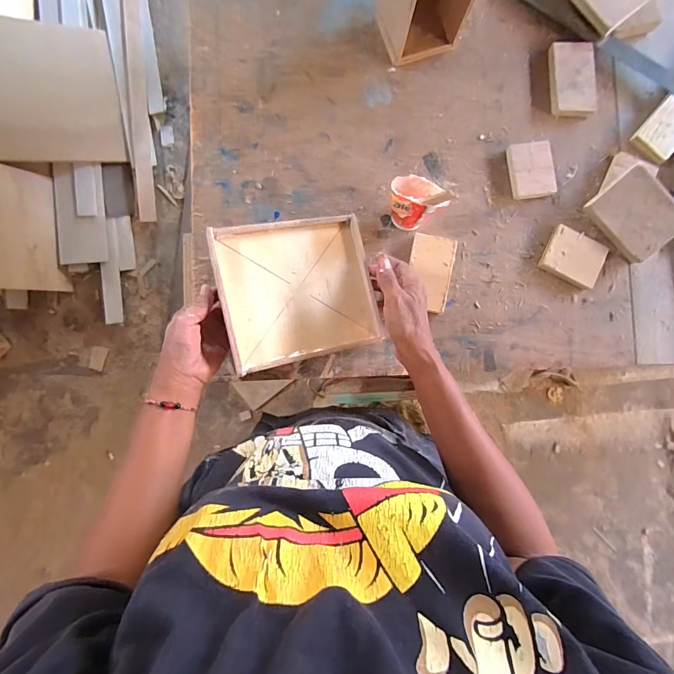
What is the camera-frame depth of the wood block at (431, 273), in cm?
47.1
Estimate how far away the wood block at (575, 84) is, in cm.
49.8
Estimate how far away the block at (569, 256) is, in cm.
48.4
